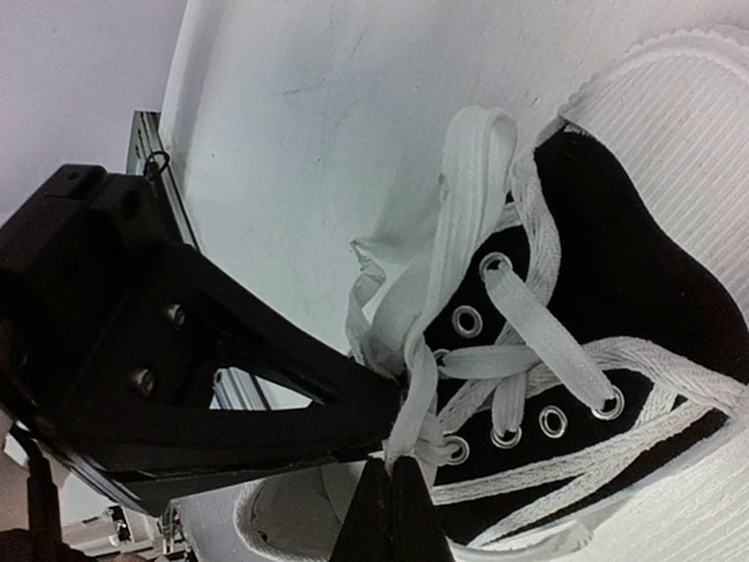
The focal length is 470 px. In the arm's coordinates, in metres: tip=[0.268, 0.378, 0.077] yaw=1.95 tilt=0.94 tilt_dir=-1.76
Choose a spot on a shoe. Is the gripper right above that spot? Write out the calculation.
Shoe: pixel (622, 285)
Going straight down, the gripper lands at: (480, 436)
Gap right in the image ≈ 0.031 m
Gap up in the image ≈ 0.040 m
Image right, in the arm's axes = (cos(yaw), sin(yaw)) = (cos(1.95), sin(1.95)) = (-0.370, 0.929)
Image up, in the arm's axes = (-sin(yaw), cos(yaw)) = (-0.929, -0.370)
Move = gap right × image right + gap up × image up = 0.031 × (-0.370, 0.929) + 0.040 × (-0.929, -0.370) = (-0.049, 0.014) m
New position = tip + move = (0.268, 0.378) + (-0.049, 0.014) = (0.219, 0.392) m
Distance to move = √((-0.049)² + 0.014²) = 0.051 m
Lined up (within 0.02 m)? 0.051 ≥ 0.02, so no
